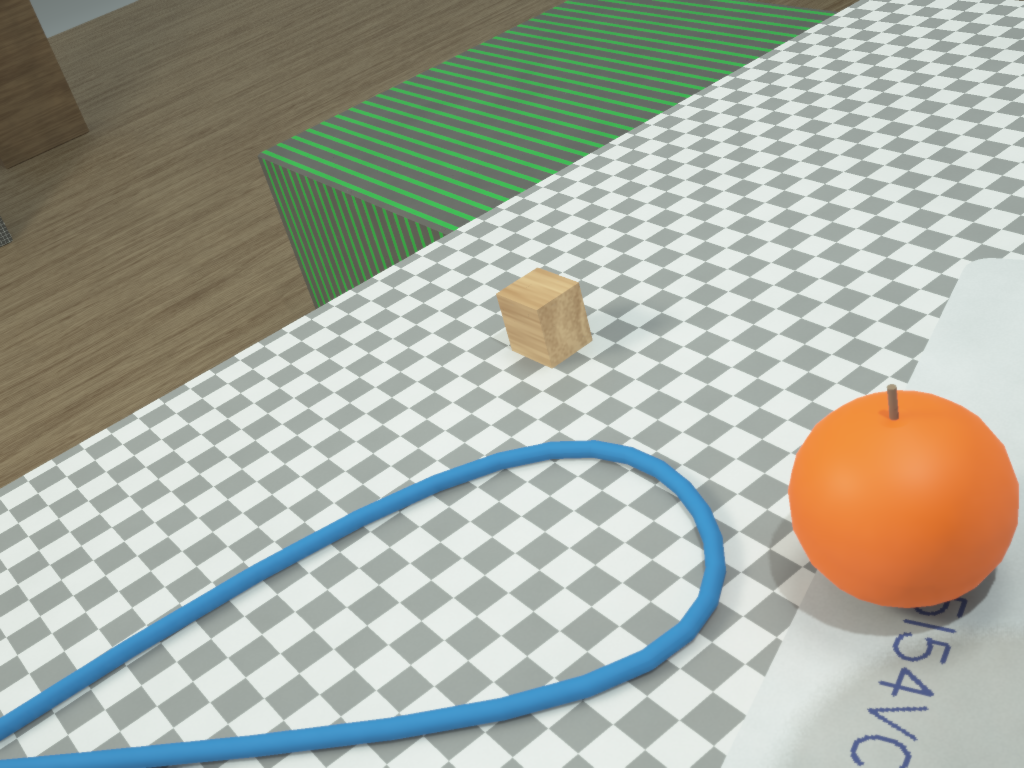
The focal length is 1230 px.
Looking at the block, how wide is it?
0.033 m

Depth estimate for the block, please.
0.477 m

